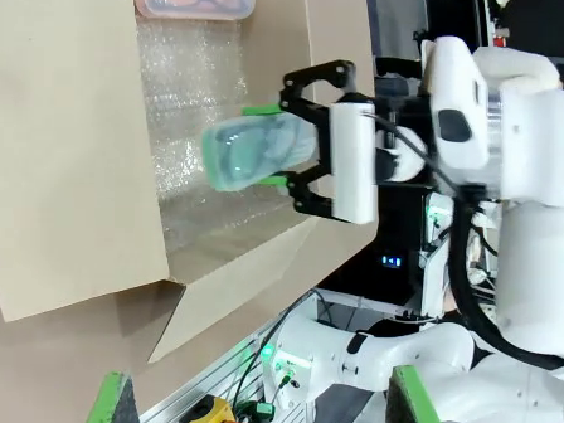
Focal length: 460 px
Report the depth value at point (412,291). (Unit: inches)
approximately 91.1 inches
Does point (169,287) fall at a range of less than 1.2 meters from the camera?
yes
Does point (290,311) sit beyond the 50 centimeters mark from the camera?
yes
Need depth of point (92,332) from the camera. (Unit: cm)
approximately 39.2 centimeters
